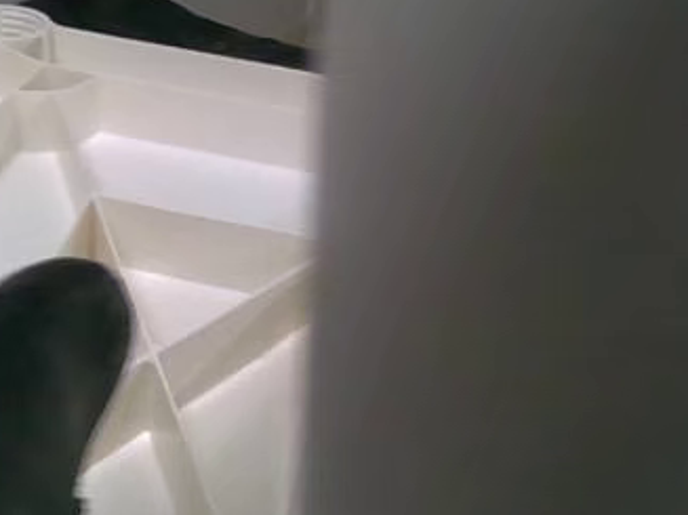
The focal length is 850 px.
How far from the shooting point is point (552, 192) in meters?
0.122

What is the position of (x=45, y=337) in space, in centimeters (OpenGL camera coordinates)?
(-2.6, -0.7, -7.2)

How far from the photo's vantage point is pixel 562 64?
118 millimetres

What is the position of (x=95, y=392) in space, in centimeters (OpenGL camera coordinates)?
(-2.9, -1.6, -9.8)

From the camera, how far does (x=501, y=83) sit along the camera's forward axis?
130mm

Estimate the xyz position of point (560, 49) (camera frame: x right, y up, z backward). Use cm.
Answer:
(3.0, 2.9, -11.9)

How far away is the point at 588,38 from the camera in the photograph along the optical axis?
0.376ft

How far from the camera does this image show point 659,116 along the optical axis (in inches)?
4.30

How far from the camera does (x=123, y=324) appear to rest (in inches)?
4.52

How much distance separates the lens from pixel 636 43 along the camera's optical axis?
0.362ft

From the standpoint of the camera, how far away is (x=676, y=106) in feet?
0.352

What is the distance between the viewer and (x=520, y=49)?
12.5cm
